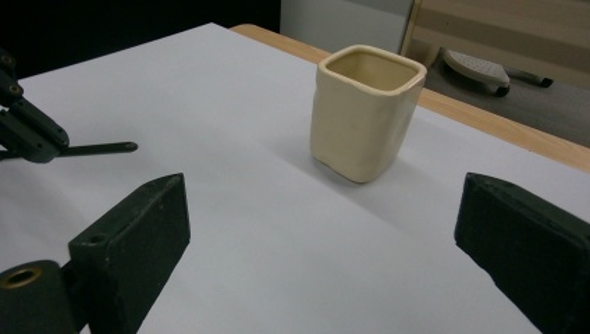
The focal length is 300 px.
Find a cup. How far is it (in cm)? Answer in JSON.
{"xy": [363, 110], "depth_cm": 24.8}
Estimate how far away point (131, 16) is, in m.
1.083
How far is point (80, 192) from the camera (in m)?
0.290
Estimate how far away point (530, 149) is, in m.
0.393
